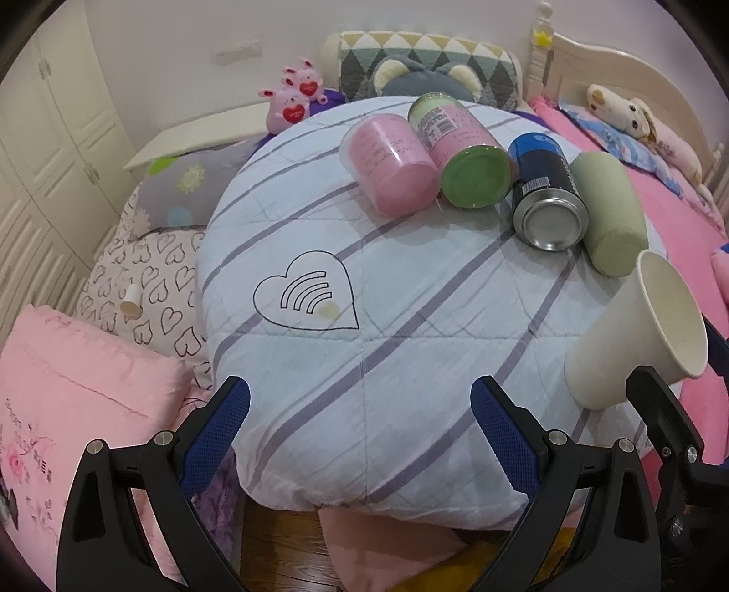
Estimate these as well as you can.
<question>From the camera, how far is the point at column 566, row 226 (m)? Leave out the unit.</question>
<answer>0.163</answer>
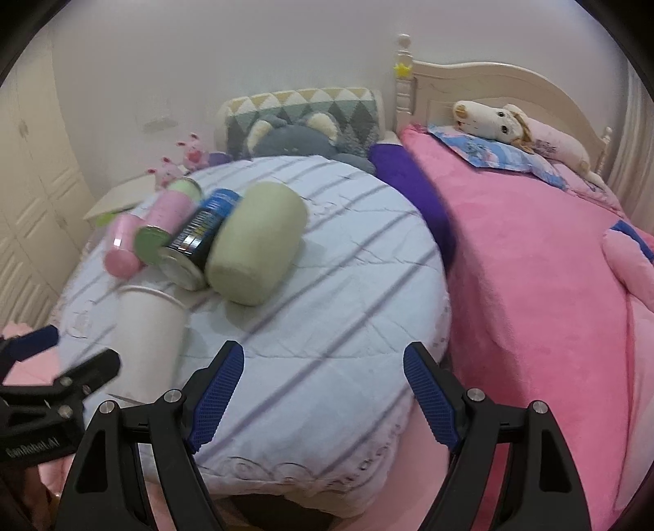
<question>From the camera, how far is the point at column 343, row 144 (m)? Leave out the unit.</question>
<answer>0.879</answer>
